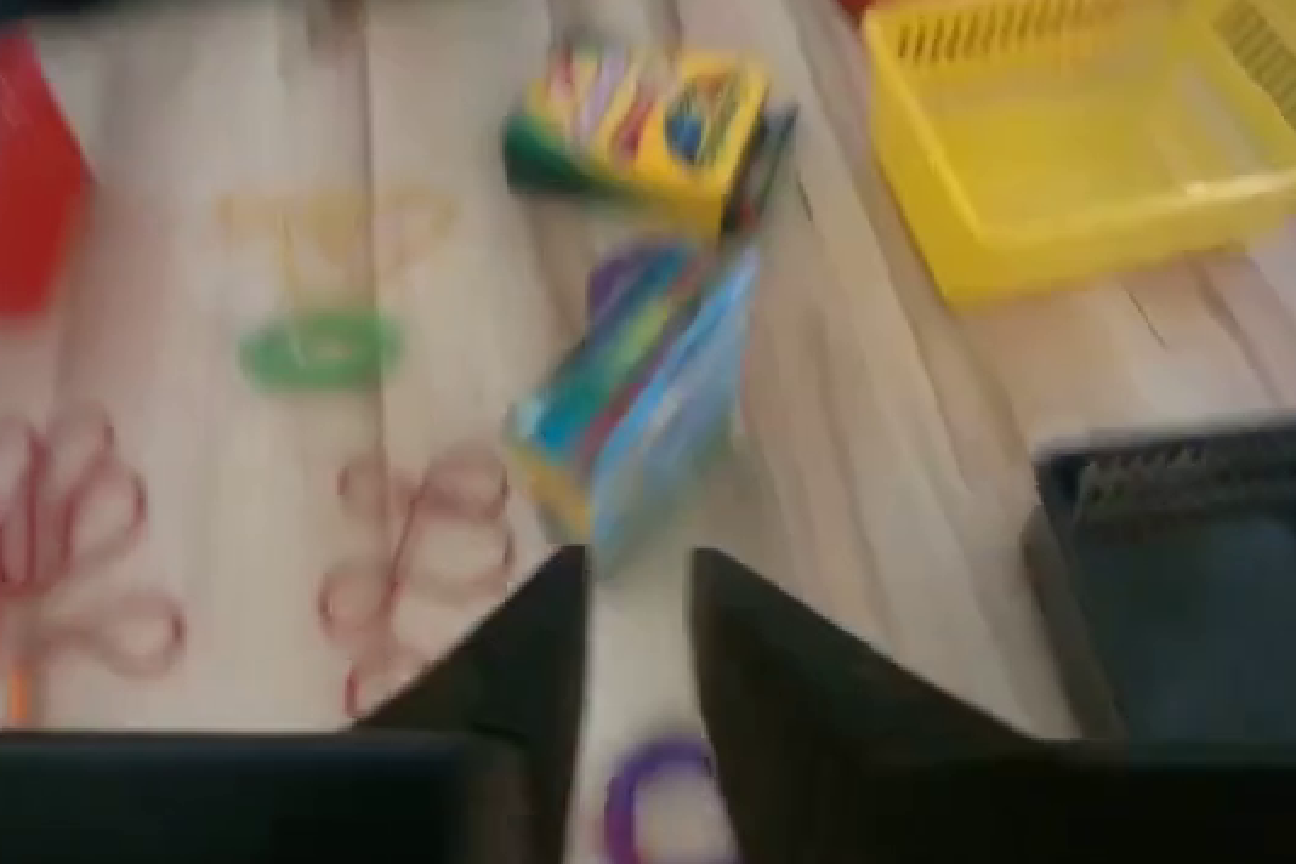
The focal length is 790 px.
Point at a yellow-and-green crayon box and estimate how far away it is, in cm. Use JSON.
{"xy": [641, 124], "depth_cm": 31.9}
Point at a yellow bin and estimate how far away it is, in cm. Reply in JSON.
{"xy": [1110, 132], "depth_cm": 32.8}
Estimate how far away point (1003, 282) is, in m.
0.29
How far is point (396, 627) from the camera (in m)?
0.27
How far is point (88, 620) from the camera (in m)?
0.28
